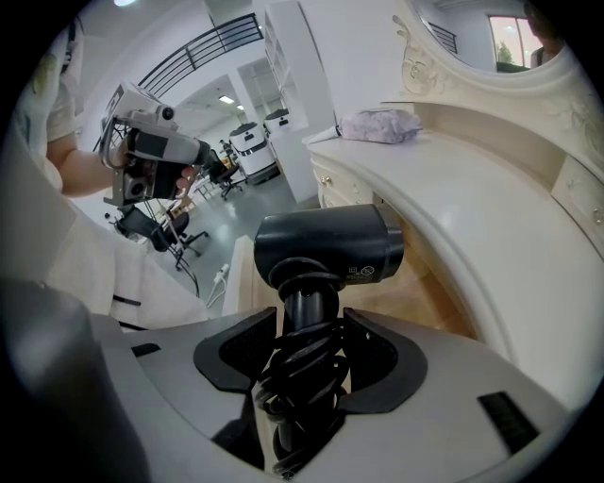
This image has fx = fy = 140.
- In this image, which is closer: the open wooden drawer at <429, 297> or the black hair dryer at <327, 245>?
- I'd say the black hair dryer.
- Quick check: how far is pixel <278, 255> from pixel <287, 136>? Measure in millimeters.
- Close to 1297 mm.
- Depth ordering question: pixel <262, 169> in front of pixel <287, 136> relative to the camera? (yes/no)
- No
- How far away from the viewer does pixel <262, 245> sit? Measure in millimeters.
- I'd estimate 108 mm.
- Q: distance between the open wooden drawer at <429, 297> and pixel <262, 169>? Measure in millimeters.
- Somewhere around 2620 mm.
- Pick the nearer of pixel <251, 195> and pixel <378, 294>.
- Pixel <378, 294>, by the look of it.
